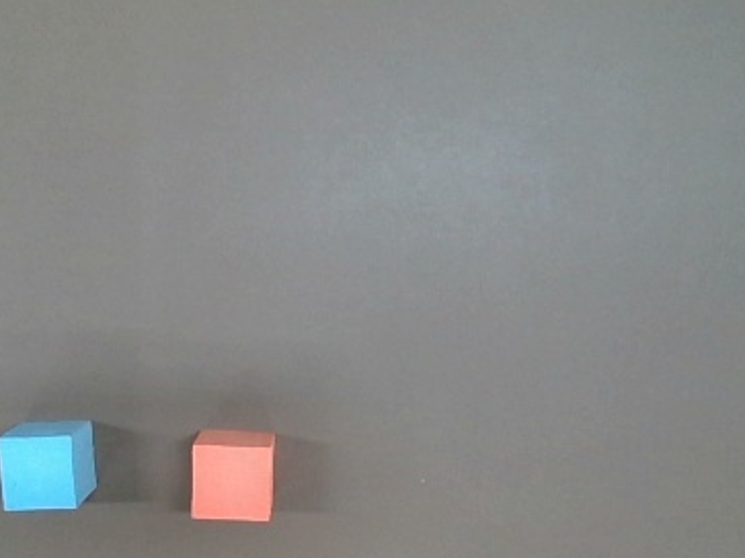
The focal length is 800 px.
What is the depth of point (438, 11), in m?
0.619
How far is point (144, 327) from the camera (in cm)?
66.1
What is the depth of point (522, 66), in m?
0.625
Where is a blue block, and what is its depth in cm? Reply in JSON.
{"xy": [44, 458], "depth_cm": 61.6}
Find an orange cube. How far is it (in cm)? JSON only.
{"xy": [230, 460], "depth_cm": 61.8}
